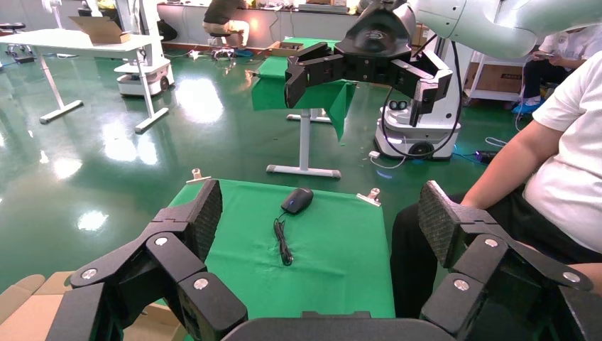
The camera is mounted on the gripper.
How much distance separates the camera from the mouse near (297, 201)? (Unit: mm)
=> It's roughly 855 millimeters from the lens.
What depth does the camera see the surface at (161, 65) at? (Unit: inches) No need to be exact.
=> It's 150 inches away.
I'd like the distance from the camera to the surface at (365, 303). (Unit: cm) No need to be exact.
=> 63 centimeters, roughly.
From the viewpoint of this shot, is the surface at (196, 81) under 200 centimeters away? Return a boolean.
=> False
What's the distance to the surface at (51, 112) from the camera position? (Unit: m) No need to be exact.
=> 3.37 meters.
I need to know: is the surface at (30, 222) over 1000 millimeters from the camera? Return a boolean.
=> True
